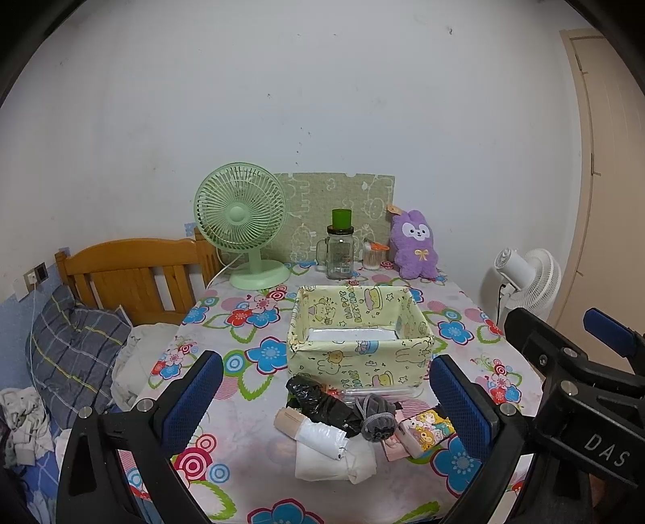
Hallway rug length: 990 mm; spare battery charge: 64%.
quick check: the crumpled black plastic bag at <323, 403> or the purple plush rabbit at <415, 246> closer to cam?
The crumpled black plastic bag.
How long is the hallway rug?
990 mm
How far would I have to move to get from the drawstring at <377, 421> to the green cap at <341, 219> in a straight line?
About 0.50m.
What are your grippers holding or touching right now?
Your grippers don't appear to be holding anything; their jaws are open and empty.
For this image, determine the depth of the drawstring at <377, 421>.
About 0.25m.
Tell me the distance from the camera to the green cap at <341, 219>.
About 0.63m.
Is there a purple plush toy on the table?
Yes, there is.
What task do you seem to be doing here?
You seem to be tidying the small items on the table, perhaps into the fabric bin.
